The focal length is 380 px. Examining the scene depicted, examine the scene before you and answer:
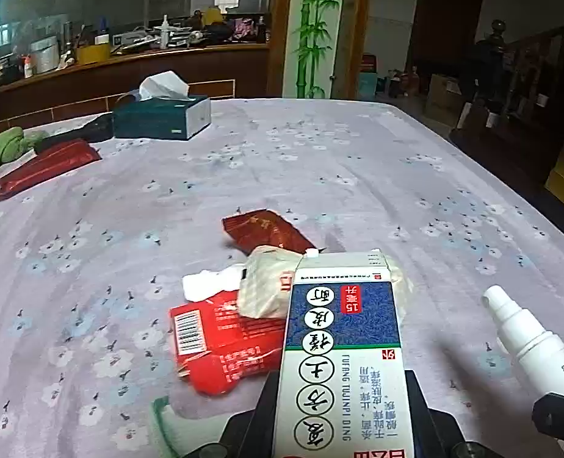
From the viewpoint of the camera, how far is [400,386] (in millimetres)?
88

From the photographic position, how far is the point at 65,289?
0.274 metres

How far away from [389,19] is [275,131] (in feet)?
14.959

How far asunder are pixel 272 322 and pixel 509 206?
1.136ft

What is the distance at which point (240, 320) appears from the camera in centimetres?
23.7

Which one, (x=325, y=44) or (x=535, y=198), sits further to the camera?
(x=535, y=198)

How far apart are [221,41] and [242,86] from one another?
0.536 feet

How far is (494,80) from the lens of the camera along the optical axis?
2.619 metres

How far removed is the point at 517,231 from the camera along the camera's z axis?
0.356m

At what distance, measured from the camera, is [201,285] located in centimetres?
24.6

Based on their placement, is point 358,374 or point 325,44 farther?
point 325,44

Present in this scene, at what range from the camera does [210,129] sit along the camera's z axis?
0.598 m

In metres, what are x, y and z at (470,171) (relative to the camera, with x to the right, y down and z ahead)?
(0.265, -0.090, 0.488)

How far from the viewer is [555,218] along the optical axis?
1817mm

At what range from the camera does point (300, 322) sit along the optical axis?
0.368 feet

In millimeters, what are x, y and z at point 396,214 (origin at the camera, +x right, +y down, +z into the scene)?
(117, -16, 376)

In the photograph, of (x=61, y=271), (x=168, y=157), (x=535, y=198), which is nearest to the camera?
(x=61, y=271)

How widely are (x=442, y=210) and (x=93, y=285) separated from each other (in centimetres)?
35.6

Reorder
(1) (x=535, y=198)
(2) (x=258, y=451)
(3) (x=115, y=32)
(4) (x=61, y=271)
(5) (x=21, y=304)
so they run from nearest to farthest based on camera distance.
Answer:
(2) (x=258, y=451), (5) (x=21, y=304), (4) (x=61, y=271), (3) (x=115, y=32), (1) (x=535, y=198)

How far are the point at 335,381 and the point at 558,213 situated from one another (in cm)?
234.7

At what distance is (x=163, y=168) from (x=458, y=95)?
346.4 centimetres

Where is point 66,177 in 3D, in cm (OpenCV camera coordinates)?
(-30.2, -8.1, 46.1)

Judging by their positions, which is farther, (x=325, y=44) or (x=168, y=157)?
(x=325, y=44)
